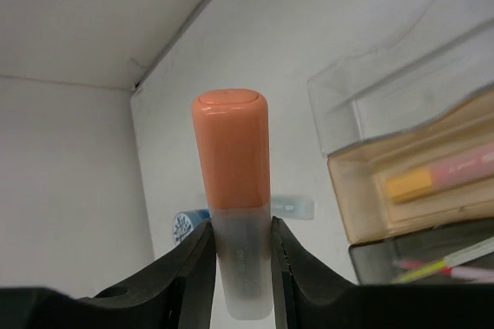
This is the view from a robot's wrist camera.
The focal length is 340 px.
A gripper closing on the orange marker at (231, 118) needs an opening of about 2 centimetres.
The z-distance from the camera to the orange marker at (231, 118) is 11 centimetres.
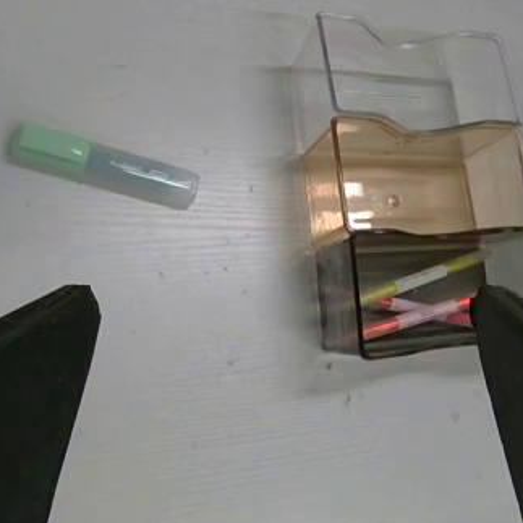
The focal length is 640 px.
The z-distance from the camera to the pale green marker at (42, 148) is 39 centimetres.
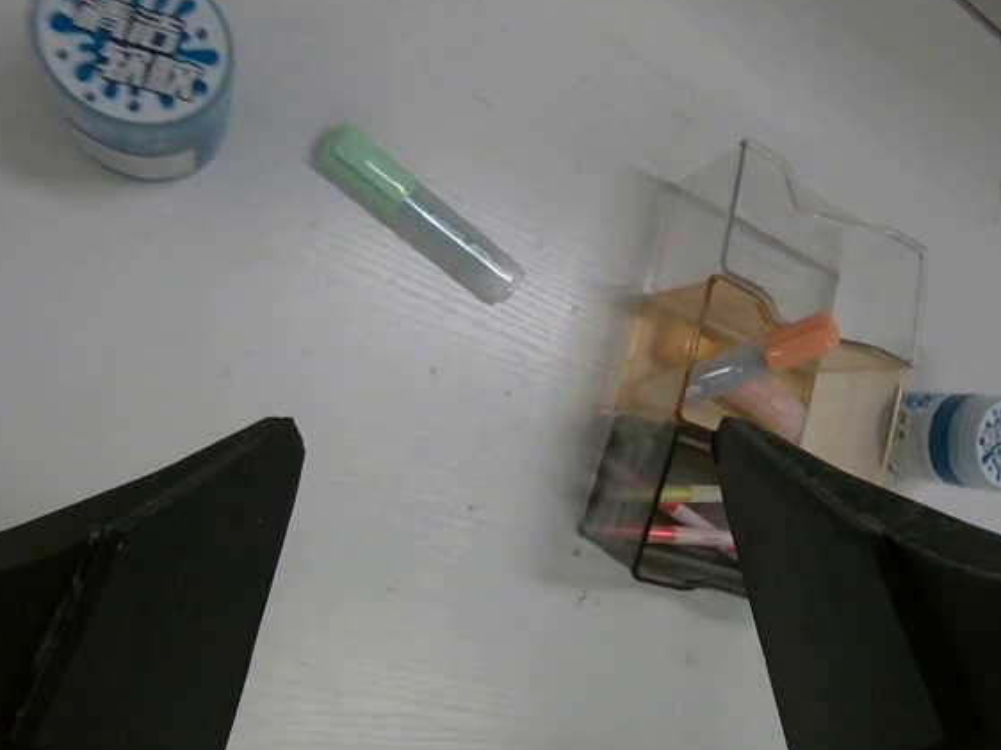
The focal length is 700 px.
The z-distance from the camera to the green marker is 33 centimetres.
